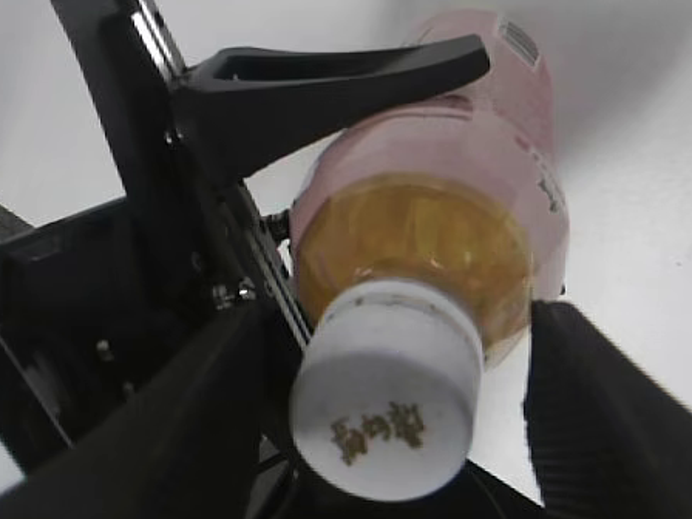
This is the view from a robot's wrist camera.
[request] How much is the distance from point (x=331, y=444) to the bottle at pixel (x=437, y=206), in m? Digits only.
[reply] 0.046
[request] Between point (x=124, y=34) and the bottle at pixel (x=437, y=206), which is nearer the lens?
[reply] bottle at pixel (x=437, y=206)
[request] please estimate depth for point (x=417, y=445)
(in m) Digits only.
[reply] 0.110
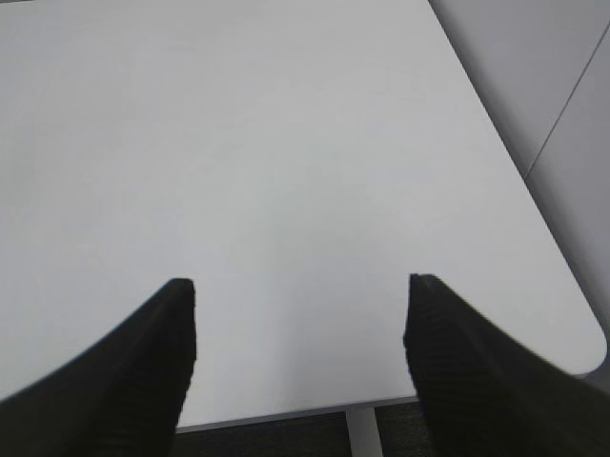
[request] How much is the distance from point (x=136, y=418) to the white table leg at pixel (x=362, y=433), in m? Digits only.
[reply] 0.982
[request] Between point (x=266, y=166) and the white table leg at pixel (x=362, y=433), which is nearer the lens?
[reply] point (x=266, y=166)
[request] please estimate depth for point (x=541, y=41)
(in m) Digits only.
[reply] 0.441
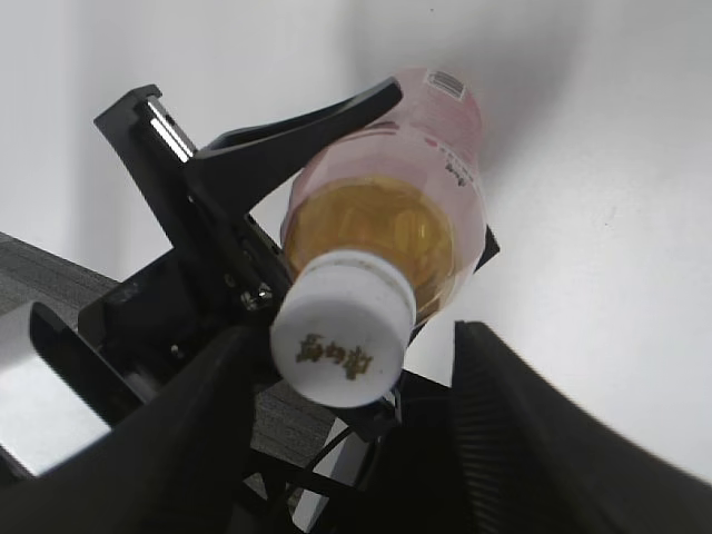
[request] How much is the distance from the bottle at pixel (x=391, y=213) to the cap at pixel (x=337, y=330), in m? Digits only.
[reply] 0.037
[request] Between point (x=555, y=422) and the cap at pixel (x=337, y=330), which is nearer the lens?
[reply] point (x=555, y=422)
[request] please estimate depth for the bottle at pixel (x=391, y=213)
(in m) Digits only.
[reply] 0.130
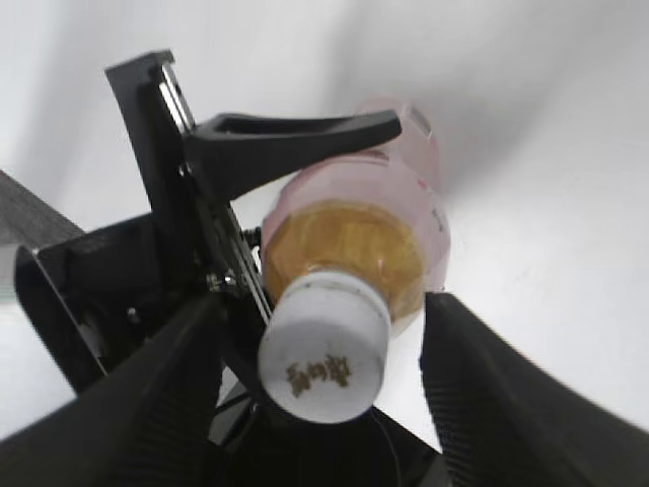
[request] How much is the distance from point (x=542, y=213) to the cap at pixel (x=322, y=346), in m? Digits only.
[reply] 0.228
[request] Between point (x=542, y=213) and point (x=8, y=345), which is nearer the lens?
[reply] point (x=8, y=345)
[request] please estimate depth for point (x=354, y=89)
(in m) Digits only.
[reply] 0.318
